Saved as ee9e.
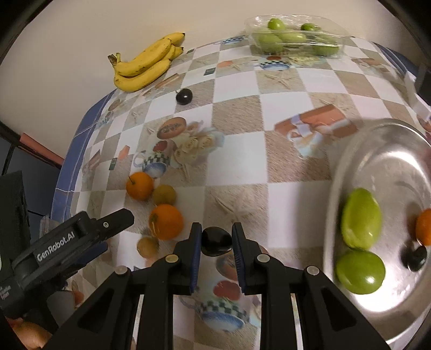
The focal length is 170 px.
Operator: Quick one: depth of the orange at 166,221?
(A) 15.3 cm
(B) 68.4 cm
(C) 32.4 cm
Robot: (A)
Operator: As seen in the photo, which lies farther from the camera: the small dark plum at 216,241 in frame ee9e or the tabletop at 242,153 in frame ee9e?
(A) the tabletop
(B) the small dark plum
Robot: (A)
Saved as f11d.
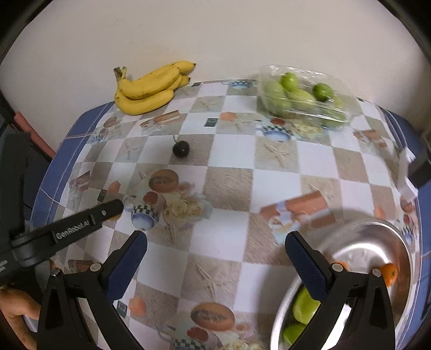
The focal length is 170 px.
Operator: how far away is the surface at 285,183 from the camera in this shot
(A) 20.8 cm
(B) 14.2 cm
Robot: (A)
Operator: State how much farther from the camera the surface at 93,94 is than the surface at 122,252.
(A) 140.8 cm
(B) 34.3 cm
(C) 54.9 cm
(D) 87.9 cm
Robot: (B)
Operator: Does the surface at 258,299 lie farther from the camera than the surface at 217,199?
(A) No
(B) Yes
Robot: (A)
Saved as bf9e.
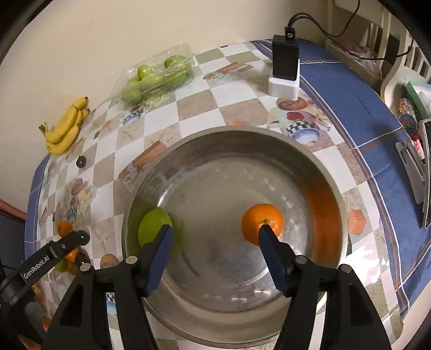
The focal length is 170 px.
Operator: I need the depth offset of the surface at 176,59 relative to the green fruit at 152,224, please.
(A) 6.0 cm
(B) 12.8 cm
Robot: (B)
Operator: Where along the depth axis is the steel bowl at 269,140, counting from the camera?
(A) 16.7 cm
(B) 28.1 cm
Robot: (A)
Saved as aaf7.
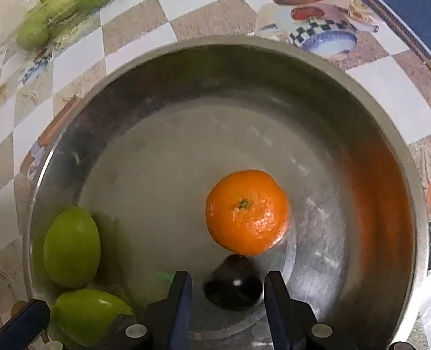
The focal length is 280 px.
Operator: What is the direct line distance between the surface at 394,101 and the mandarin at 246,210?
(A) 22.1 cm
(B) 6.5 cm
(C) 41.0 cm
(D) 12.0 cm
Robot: (D)
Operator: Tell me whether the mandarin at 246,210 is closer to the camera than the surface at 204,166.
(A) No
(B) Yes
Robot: (B)
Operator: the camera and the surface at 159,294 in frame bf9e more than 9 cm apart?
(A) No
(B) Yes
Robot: (B)
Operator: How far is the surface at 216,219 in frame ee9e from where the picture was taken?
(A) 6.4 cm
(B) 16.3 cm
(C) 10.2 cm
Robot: (B)
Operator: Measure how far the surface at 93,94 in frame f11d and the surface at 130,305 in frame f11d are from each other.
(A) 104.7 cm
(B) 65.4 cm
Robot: (B)
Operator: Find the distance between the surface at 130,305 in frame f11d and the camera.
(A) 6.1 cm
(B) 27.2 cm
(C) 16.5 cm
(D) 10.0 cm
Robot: (C)
